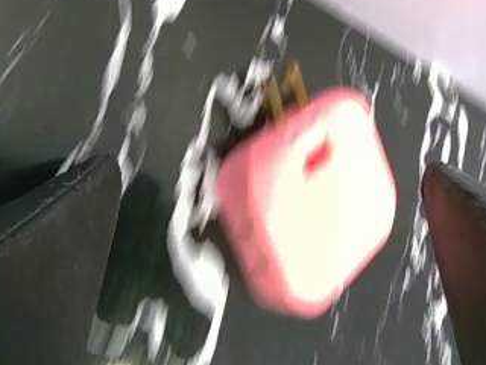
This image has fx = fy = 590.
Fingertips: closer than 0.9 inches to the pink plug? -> No.
